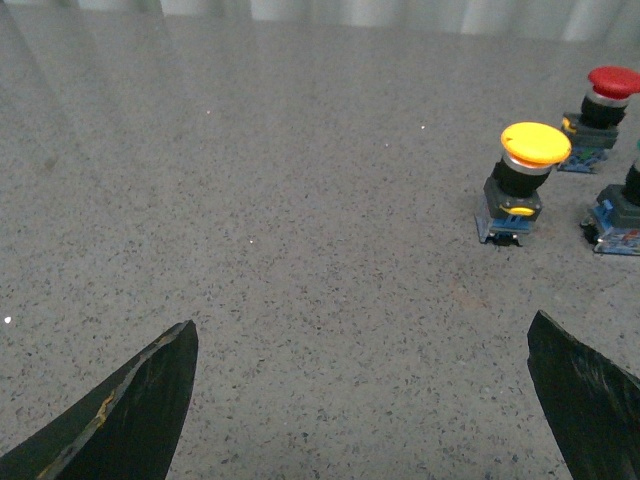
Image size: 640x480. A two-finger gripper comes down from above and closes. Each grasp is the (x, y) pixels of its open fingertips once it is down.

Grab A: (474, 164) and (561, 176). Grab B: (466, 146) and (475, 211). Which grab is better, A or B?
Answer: A

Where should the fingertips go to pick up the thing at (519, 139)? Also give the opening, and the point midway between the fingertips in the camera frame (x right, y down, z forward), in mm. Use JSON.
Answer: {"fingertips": [[472, 167], [569, 196]], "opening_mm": 59, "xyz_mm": [125, -40, 249]}

